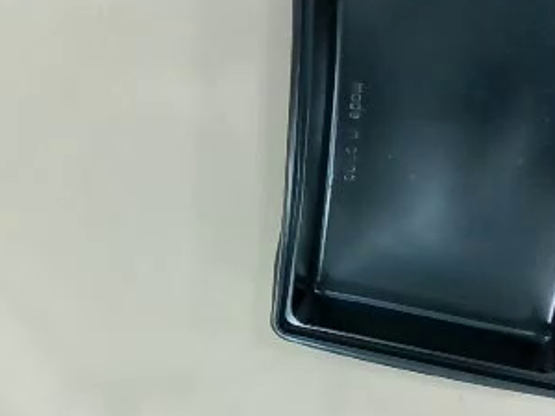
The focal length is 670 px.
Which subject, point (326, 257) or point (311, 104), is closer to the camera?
point (311, 104)

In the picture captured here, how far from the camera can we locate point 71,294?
0.371m

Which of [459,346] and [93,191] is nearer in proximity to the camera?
[459,346]

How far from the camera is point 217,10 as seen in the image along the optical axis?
29.1cm

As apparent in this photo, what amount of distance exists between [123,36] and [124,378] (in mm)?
199

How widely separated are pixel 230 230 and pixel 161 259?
0.044m

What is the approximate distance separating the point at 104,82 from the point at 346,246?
14.3 centimetres

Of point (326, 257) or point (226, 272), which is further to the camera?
point (226, 272)

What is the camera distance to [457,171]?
0.917 ft

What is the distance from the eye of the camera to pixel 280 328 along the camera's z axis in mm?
295

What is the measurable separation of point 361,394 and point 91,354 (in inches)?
6.46

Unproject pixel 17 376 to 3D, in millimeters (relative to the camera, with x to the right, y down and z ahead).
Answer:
(-172, 113, 409)

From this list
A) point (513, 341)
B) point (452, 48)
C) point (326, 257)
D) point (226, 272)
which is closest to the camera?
point (452, 48)

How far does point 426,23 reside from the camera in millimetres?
264

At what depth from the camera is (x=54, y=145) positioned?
1.121 feet

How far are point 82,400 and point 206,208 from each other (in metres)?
0.168

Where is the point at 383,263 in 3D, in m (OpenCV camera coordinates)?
(0.049, 0.025, 0.302)

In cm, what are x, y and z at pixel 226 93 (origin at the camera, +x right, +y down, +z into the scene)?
(-2.3, -5.3, 30.3)

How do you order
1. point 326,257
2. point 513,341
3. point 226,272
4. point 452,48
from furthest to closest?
point 226,272 → point 326,257 → point 513,341 → point 452,48

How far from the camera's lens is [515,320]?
291 millimetres

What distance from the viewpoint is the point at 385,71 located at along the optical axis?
276 mm

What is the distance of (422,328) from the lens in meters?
0.293

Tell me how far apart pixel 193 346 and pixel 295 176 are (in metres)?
0.133
